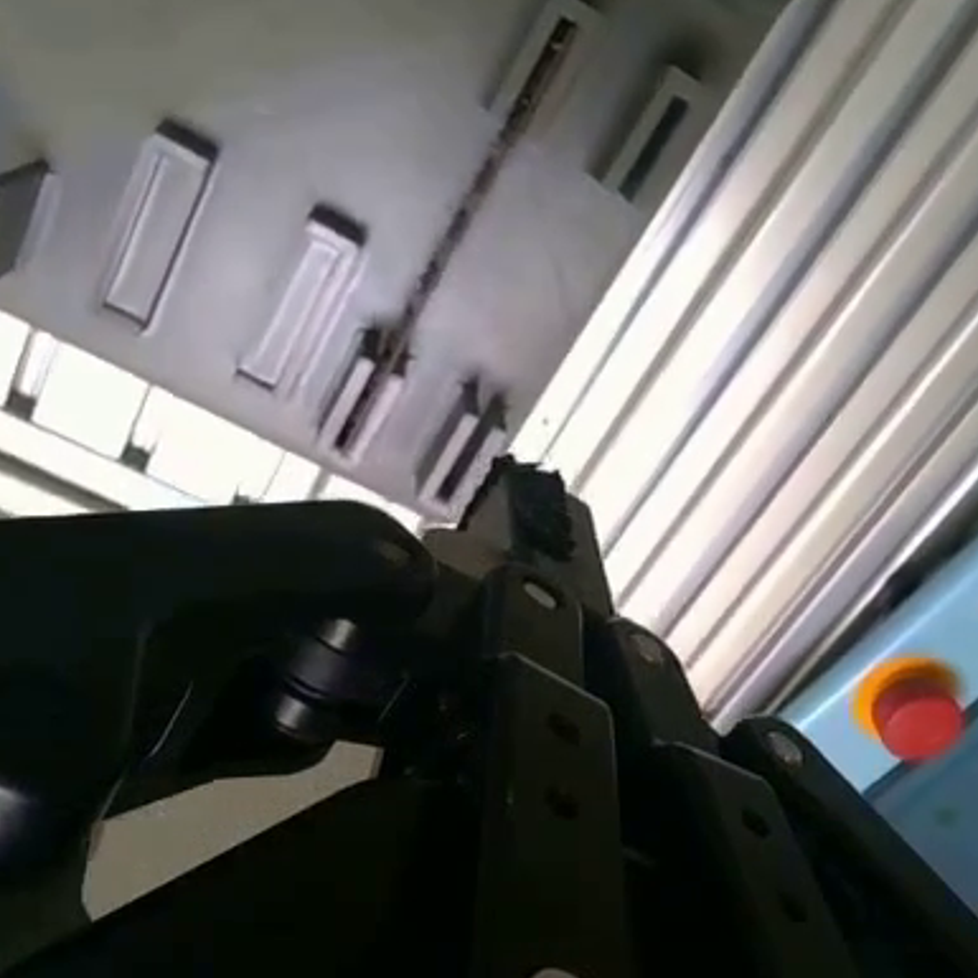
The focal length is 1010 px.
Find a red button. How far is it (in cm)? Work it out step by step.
Position in the image: (918, 715)
Edge pixels: (879, 736), (954, 699)
Size in pixels = √((954 - 879)² + (736 - 699)²) = 84 px
True size ≈ 2.8 cm
Depth = focal length · true size / size in pixels = 1010 · 2.8 / 84 = 33.7 cm
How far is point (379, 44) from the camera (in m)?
0.273
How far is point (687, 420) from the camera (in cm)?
34.1
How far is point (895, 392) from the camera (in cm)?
33.8
